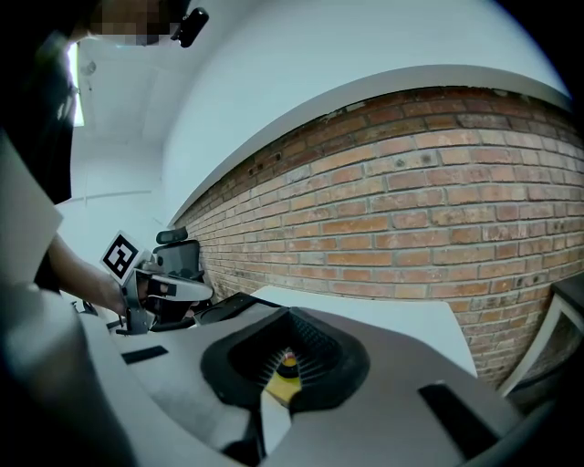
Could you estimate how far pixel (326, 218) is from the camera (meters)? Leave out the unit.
0.489

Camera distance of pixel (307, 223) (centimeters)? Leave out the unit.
53.7

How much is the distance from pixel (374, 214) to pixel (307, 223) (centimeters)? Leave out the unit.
24.4

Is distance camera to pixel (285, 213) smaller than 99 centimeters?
Yes.

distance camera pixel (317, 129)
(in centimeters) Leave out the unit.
43.9

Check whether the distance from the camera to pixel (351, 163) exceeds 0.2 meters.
Yes.

